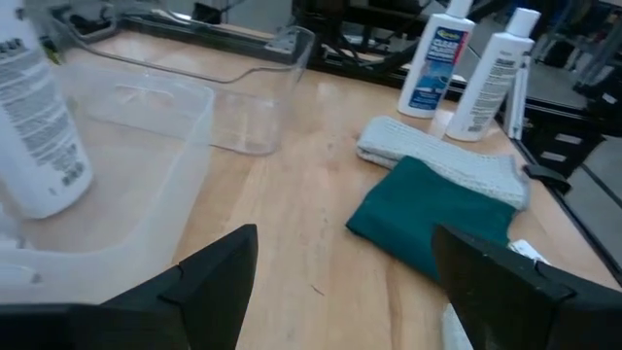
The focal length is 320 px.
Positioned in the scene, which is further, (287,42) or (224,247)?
(287,42)

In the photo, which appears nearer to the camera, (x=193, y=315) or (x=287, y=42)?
(x=193, y=315)

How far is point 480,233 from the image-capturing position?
282mm

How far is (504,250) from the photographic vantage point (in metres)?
0.08

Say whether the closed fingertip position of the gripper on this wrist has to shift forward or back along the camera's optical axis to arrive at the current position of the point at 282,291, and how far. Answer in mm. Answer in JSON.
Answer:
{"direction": "forward", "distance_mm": 122}

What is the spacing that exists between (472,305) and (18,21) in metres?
0.27

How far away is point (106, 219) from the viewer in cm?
25.1

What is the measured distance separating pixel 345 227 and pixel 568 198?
33.0 centimetres

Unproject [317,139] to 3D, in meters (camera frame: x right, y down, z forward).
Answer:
(0.005, -0.051, 0.406)

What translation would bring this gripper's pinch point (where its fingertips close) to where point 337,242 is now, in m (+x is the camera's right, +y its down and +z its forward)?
(0.011, 0.037, 0.167)

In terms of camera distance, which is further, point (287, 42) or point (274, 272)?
point (287, 42)

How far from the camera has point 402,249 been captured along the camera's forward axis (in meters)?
0.27

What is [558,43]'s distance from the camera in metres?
3.86

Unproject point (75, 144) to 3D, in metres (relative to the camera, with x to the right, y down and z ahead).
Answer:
(-0.187, -0.027, 0.244)

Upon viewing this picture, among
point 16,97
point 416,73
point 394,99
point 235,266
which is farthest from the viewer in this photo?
point 394,99

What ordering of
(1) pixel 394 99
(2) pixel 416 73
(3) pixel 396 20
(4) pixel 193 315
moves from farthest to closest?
(3) pixel 396 20, (1) pixel 394 99, (2) pixel 416 73, (4) pixel 193 315

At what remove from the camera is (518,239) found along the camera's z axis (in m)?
0.32

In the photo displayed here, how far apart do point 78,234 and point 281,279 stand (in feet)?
0.52

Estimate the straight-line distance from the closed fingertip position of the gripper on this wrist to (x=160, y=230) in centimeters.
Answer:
13.6

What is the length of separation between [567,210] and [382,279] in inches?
10.99

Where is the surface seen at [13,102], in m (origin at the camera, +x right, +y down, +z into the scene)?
(-0.184, -0.047, 0.191)

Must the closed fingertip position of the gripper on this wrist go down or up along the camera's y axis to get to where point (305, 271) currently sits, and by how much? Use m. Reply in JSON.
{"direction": "down", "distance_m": 0.054}

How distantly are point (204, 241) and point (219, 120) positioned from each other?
0.15m

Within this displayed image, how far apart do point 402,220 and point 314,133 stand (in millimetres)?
183

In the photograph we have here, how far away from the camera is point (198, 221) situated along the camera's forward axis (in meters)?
0.27

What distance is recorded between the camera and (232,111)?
0.35 metres

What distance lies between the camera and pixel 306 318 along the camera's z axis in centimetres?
21.8
